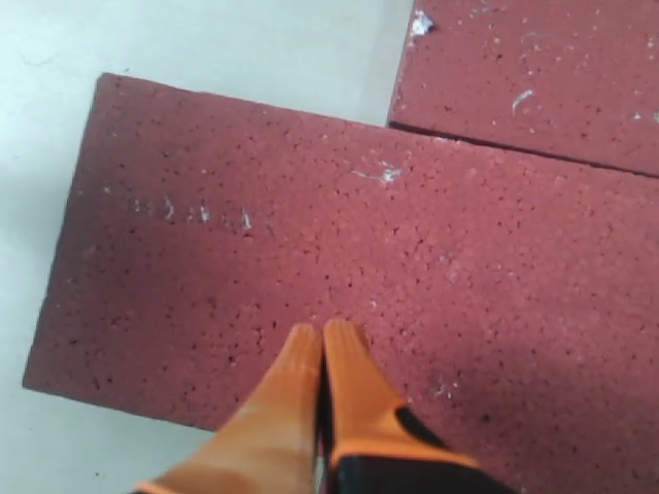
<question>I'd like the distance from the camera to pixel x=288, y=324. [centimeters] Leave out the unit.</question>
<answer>18.0</answer>
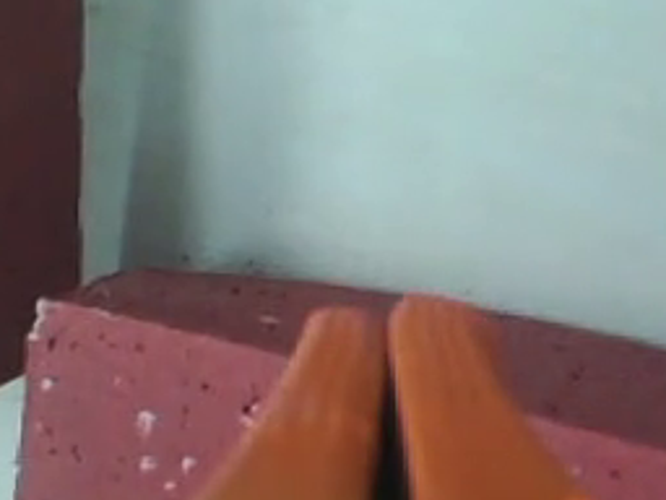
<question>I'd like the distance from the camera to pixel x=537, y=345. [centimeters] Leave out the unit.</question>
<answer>22.7</answer>
